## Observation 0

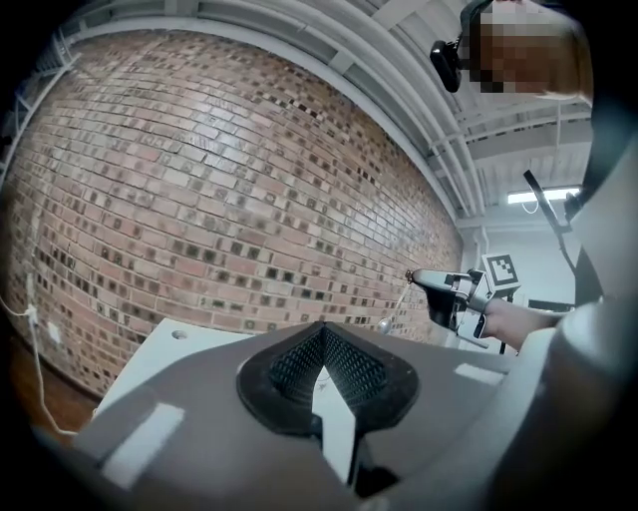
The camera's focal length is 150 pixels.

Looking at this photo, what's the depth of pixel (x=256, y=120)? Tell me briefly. The z-distance from the camera to pixel (x=256, y=120) is 54.7cm.
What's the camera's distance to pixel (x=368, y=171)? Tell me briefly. The camera sees pixel (x=368, y=171) at a depth of 90.9cm.
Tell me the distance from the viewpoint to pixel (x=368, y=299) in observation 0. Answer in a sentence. The distance between the lens and pixel (x=368, y=299) in observation 0 is 92.3cm.
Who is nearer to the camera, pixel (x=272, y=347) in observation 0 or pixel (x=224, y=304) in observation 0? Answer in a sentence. Pixel (x=272, y=347) in observation 0 and pixel (x=224, y=304) in observation 0 differ in depth, and the closer of them is pixel (x=272, y=347) in observation 0.
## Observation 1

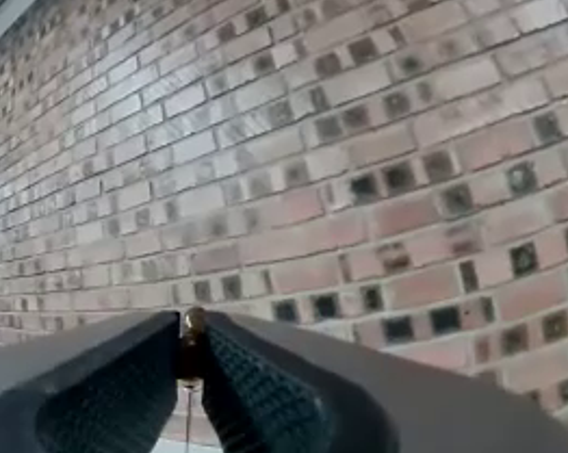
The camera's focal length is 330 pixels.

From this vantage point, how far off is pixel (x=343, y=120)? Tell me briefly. The distance between the lens and pixel (x=343, y=120) is 58.1cm.
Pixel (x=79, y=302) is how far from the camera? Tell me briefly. The distance between the lens and pixel (x=79, y=302) is 79.4cm.
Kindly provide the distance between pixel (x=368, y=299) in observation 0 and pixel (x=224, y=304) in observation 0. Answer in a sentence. The actual distance between pixel (x=368, y=299) in observation 0 and pixel (x=224, y=304) in observation 0 is close to 80.2cm.
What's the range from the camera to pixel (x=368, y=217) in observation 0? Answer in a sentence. The distance from the camera to pixel (x=368, y=217) in observation 0 is 90.5cm.
